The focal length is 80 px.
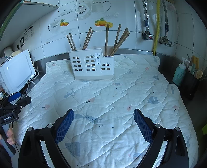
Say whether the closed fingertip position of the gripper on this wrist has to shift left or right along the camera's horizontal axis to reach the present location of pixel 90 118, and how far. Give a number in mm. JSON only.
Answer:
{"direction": "left", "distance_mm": 37}

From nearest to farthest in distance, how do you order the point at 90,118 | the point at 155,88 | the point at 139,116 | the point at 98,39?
1. the point at 139,116
2. the point at 90,118
3. the point at 155,88
4. the point at 98,39

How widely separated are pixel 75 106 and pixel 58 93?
118 millimetres

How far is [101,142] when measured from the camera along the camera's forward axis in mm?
152

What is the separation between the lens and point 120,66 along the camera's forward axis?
0.447 m

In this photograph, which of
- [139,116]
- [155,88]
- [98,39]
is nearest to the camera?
[139,116]

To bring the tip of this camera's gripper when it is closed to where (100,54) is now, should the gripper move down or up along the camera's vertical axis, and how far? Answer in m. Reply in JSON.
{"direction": "up", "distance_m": 0.165}

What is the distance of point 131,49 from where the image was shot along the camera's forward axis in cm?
40.8

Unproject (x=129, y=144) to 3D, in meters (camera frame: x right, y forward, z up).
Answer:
(0.060, 0.140, -0.130)

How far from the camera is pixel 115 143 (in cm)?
14.7

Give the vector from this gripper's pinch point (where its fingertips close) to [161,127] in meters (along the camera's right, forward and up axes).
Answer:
(0.061, -0.070, -0.006)

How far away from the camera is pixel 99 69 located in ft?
1.086

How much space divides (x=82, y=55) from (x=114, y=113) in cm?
24.7

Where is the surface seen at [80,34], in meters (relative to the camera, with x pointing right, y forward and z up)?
(-0.133, 0.379, 0.316)

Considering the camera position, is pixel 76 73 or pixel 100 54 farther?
pixel 76 73

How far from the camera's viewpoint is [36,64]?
497mm

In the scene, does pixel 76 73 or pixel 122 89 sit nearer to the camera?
pixel 122 89

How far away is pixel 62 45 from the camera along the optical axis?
0.424 metres

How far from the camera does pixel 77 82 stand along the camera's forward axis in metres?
0.353

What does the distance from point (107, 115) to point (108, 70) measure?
19.6 centimetres

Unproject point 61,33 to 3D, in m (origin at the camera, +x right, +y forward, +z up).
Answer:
(-0.270, 0.371, 0.348)

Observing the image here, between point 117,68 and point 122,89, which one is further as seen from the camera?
point 117,68

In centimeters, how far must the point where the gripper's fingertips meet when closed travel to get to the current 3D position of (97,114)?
9.8

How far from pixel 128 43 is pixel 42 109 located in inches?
21.01

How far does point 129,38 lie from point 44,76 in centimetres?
61.1

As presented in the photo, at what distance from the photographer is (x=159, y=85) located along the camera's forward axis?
0.295m

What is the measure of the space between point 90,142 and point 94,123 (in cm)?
5.3
